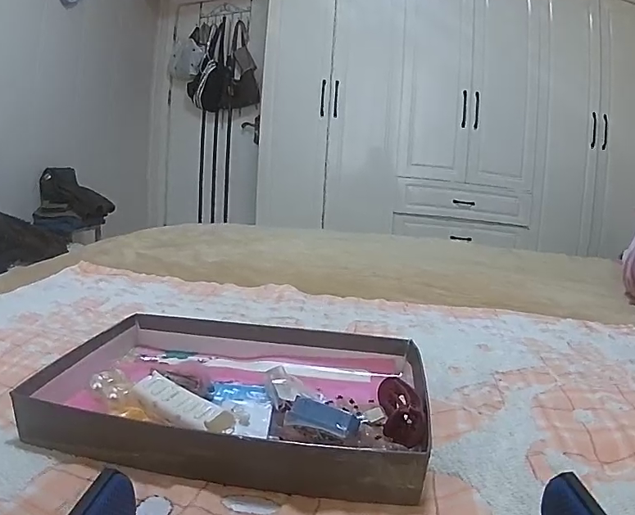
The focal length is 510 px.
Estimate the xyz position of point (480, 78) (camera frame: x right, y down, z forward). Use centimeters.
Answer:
(91.0, -105.7, 266.0)

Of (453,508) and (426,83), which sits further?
(426,83)

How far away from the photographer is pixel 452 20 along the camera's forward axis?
2635 millimetres

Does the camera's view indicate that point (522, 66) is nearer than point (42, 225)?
No

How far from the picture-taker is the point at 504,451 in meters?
0.34

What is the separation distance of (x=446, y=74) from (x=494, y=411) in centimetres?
263.9

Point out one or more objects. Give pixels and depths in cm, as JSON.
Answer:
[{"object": "shallow brown box", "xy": [221, 447], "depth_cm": 28.7}]

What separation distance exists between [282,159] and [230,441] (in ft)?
8.87

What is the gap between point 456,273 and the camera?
1.14 meters

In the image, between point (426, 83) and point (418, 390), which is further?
point (426, 83)

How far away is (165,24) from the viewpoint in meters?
3.39

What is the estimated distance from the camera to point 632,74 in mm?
2492

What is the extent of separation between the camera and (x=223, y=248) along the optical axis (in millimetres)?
1282

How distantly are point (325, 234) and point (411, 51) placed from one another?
1557 mm

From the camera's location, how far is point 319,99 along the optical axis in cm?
281.9

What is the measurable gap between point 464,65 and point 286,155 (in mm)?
1154

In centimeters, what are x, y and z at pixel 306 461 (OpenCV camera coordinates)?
(-0.8, 12.1, 28.3)

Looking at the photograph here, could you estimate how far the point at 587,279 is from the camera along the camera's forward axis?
1.25 metres
